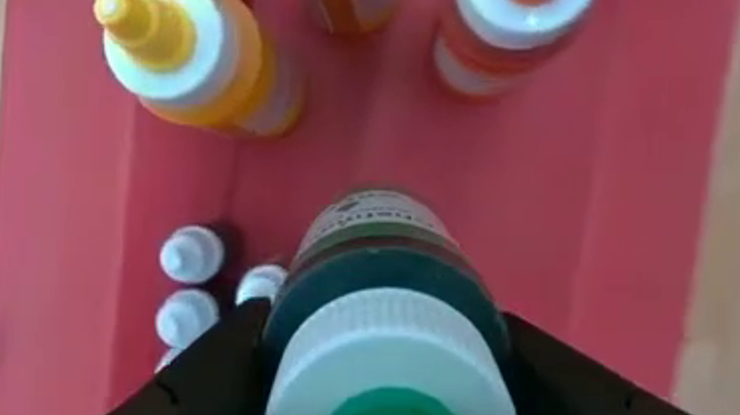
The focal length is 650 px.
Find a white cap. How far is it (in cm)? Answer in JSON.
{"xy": [187, 313], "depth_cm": 21.6}
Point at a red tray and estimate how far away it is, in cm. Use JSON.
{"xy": [558, 173], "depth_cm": 24.3}
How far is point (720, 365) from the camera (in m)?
0.24
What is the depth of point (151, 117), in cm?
26.0
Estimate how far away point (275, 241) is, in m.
0.25
